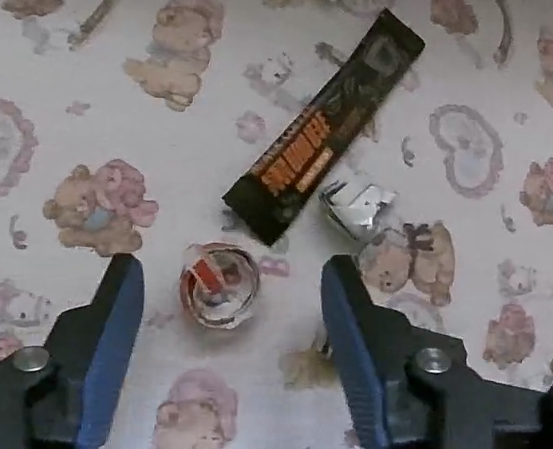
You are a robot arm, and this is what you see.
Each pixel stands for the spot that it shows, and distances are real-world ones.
Now find how far the spot at (262, 145) is from the spot at (311, 283). Roughly is fine. Say it as you would aloud. Answer: five centimetres
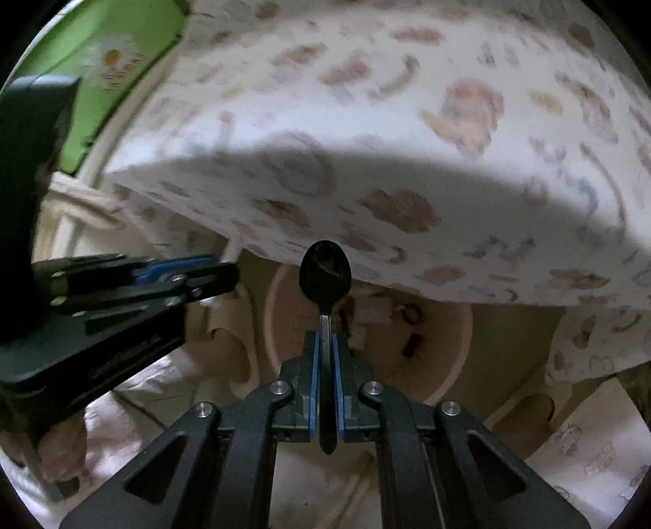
Now find how far the spot at (164, 346) is from the spot at (198, 415). Roughly is fine. Say it as you would aloud. Answer: three centimetres
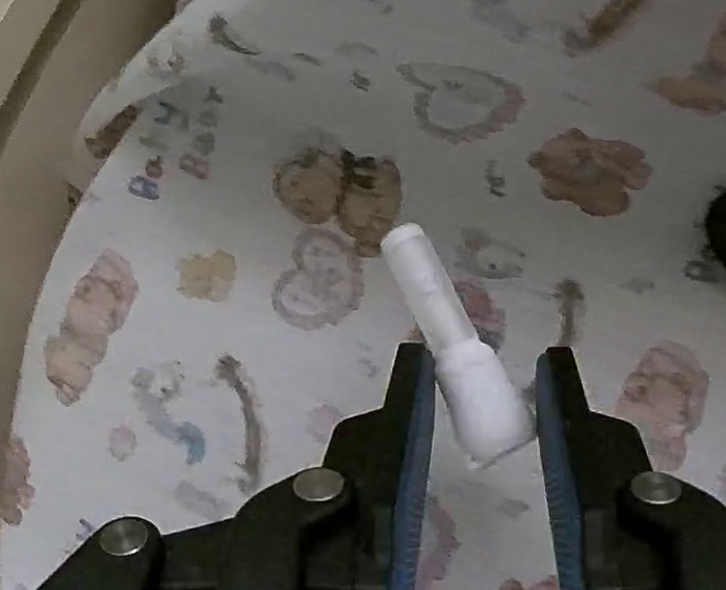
Now find how far the spot at (703, 267) is from the spot at (327, 435). Roughly is fine. Say it as you would aloud. Answer: twelve centimetres
